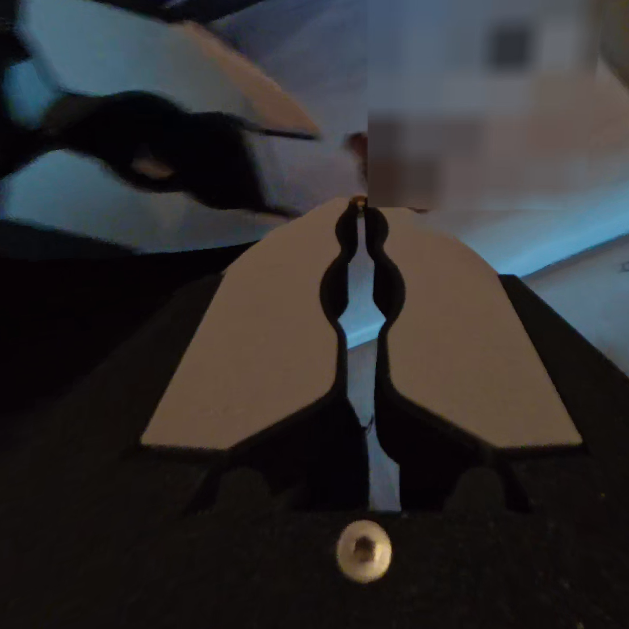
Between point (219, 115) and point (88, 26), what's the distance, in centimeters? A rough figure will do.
4 centimetres

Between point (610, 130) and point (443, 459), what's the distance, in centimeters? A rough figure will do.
19 centimetres

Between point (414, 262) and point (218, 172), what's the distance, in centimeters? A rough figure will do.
16 centimetres

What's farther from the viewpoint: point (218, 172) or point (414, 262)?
point (218, 172)

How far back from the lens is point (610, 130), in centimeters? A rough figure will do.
18 centimetres

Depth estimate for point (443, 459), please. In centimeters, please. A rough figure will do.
7 centimetres

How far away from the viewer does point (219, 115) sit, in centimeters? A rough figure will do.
15 centimetres

